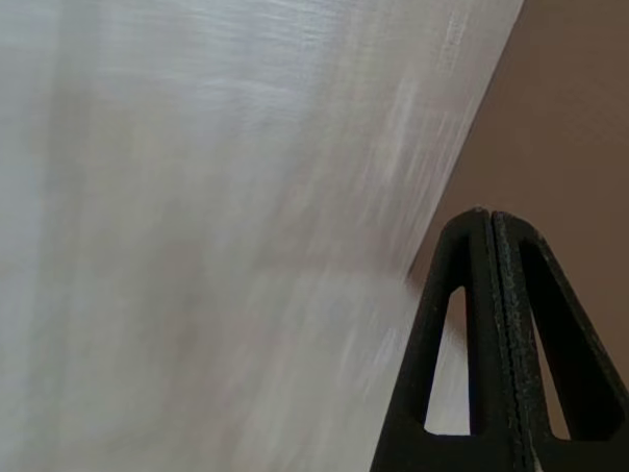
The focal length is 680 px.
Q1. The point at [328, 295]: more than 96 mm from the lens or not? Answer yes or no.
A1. yes

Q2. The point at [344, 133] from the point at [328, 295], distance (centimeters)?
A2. 5.9 cm

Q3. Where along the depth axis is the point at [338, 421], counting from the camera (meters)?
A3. 0.267 m

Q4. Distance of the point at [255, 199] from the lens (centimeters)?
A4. 19.7 cm

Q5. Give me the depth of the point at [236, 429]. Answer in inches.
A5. 9.6 in

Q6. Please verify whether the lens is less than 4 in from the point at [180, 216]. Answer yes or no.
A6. no

